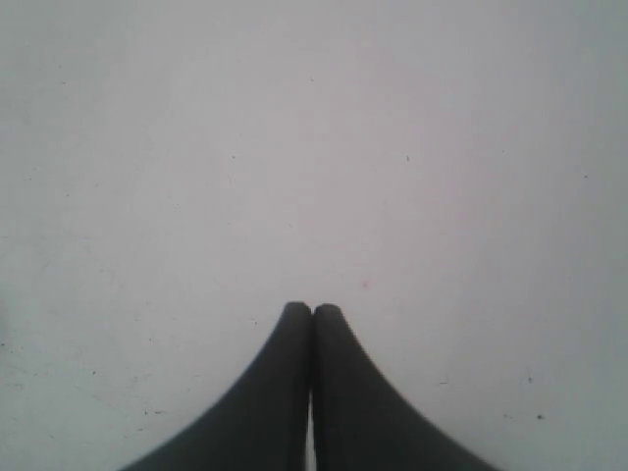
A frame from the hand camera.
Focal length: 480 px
1. Camera-to-pixel <211, 149> range? Tell me briefly.
Looks like 279 millimeters.
2. What is the direct line distance between pixel <279, 67> and pixel <279, 303>? Tell me briefly.
Somewhere around 143 millimeters.
3. Pixel <578, 66> — depth? Tell me briefly.
I'd estimate 319 millimeters.
